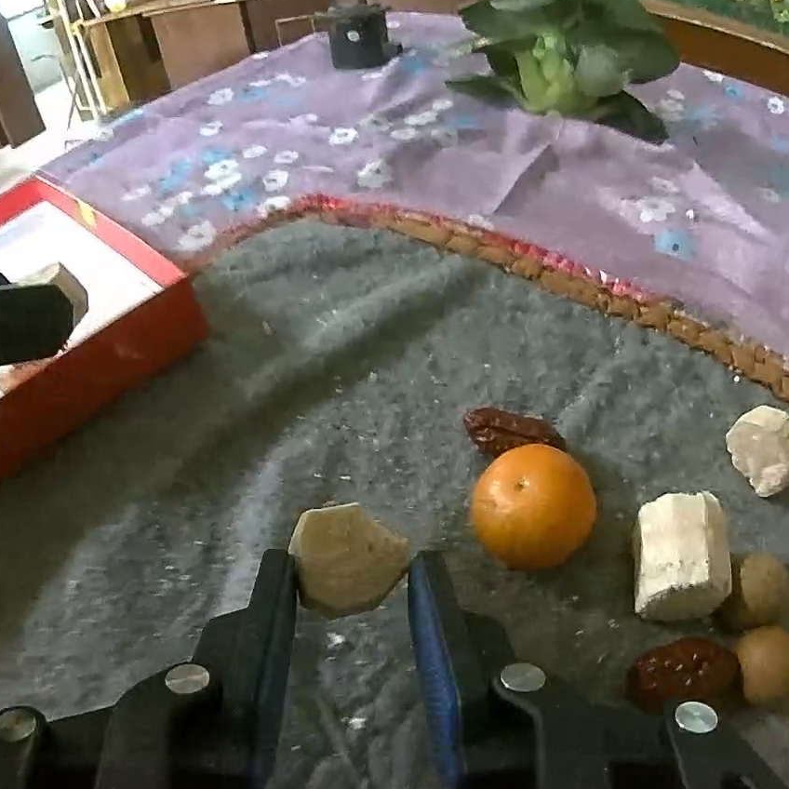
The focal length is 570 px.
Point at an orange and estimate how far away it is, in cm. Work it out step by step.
Position in the image: (534, 508)
Opposite edges: (488, 551), (578, 462)
Size in pixels = √((578 − 488)² + (551 − 462)²) = 127 px
Physical size ≈ 3.3 cm
Distance = focal length × physical size ÷ size in pixels = 570 × 3.3 ÷ 127 = 14.8 cm
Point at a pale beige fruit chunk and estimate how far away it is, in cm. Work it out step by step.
Position in the image: (348, 558)
Opposite edges: (341, 504), (361, 611)
Size in pixels = √((361 − 341)² + (611 − 504)²) = 109 px
Physical size ≈ 2.3 cm
Distance = focal length × physical size ÷ size in pixels = 570 × 2.3 ÷ 109 = 12.0 cm
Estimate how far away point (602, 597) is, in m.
0.144
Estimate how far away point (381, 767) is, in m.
0.124
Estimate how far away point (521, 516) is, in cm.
13.9
